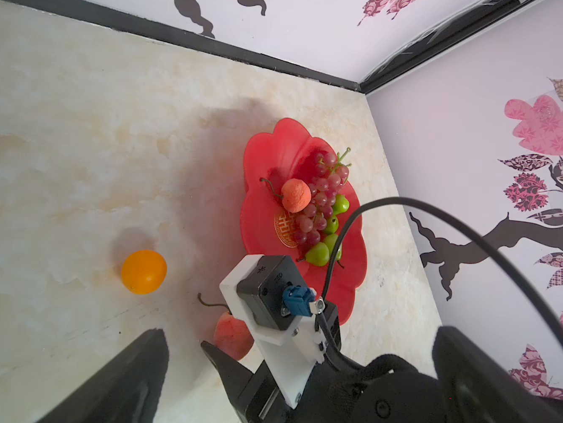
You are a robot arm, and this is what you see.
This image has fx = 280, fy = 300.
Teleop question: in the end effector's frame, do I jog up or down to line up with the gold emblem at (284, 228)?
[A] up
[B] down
[B] down
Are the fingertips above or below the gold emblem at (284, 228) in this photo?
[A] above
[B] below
[B] below
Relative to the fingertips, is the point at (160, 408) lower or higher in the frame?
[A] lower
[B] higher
[A] lower
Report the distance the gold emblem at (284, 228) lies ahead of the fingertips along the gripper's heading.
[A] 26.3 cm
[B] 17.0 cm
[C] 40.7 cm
[A] 26.3 cm
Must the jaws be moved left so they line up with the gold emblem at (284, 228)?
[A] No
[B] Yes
[B] Yes
